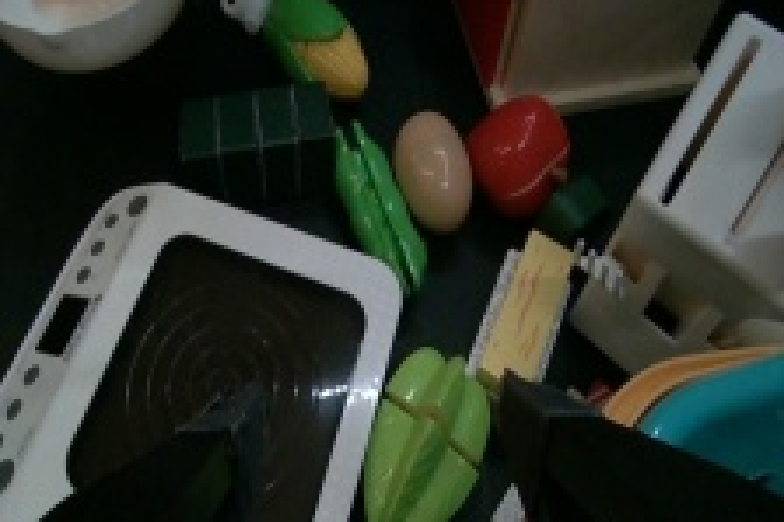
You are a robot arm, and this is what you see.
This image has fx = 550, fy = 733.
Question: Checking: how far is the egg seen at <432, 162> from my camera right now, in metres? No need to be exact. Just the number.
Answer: 0.32

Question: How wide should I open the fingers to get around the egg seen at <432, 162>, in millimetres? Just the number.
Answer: 40

